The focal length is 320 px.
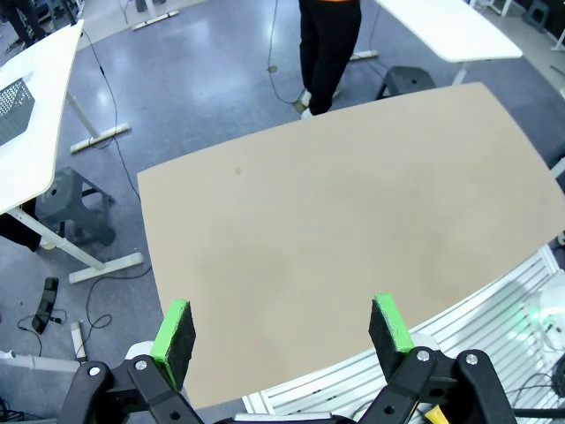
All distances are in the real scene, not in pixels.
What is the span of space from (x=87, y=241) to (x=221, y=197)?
1.375 meters

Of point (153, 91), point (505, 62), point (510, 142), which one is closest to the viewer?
point (510, 142)

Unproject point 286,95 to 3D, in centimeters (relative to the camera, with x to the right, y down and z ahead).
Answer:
(3.5, -84.1, 210.0)

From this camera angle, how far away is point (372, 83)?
2.154 meters

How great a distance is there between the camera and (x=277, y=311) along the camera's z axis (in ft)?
2.106

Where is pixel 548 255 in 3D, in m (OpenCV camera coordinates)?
(0.894, 0.125, 0.802)

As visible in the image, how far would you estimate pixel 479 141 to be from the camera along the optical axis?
0.825 meters

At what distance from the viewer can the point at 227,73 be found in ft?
7.272

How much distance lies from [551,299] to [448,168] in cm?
51.8

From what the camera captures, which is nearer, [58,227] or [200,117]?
[58,227]

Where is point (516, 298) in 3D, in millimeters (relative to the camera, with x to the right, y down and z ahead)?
(702, 238, 755)

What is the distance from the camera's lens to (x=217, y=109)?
81.13 inches

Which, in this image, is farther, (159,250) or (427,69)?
(427,69)

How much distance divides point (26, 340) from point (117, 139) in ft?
4.847

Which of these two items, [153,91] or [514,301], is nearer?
[514,301]

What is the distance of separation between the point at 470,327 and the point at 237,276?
0.633 meters

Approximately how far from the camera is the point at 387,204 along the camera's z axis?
739mm

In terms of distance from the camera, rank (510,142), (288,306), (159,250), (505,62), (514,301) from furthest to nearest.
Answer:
(505,62) > (510,142) > (514,301) > (159,250) > (288,306)

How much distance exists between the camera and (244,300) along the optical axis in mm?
653

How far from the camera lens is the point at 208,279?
0.672 metres

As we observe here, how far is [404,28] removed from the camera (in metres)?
2.484

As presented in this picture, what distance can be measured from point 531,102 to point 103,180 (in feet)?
11.557

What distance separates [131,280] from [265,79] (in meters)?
1.610
